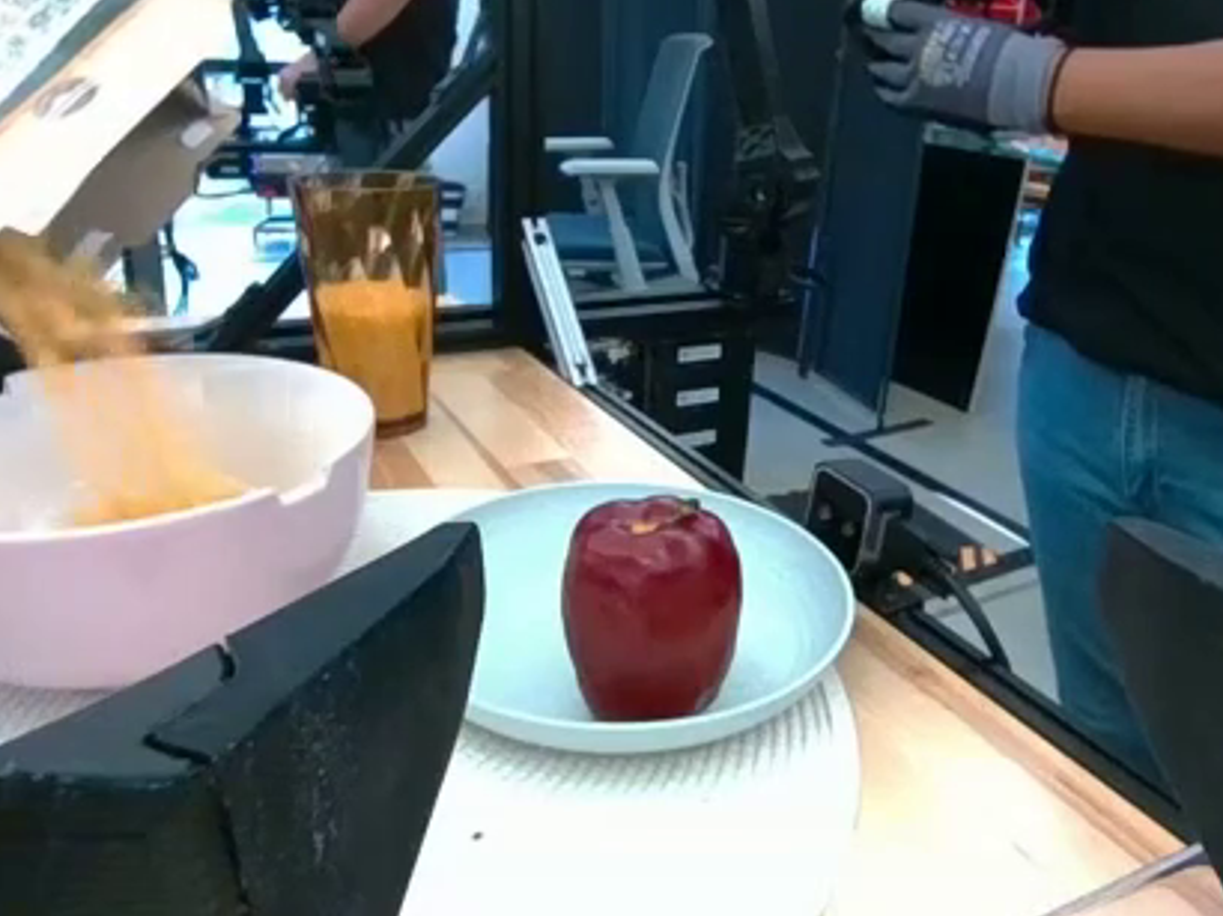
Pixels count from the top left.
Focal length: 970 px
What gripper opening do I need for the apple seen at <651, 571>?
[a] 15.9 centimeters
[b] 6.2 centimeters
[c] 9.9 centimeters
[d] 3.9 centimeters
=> b
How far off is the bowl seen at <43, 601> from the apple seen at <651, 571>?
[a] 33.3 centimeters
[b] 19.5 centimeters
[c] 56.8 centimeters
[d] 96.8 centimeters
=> b
